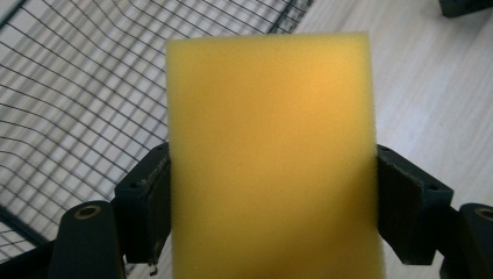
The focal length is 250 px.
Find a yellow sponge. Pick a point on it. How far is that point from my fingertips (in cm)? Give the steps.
Where the fingertips would meet: at (268, 156), depth ~ 11.4 cm
Yellow sponge: at (270, 157), depth ~ 7.7 cm
Forward = object depth - fingertip depth = 7.7 - 11.4 = -3.7 cm
Right of the fingertips ~ -0.2 cm
Down from the fingertips ~ -0.2 cm
Straight-line distance = sqrt(forward**2 + right**2 + down**2) = sqrt((-3.7)**2 + (-0.2)**2 + (-0.2)**2) = 3.7 cm
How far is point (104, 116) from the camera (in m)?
0.22
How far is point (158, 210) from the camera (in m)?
0.07
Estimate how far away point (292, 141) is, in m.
0.08
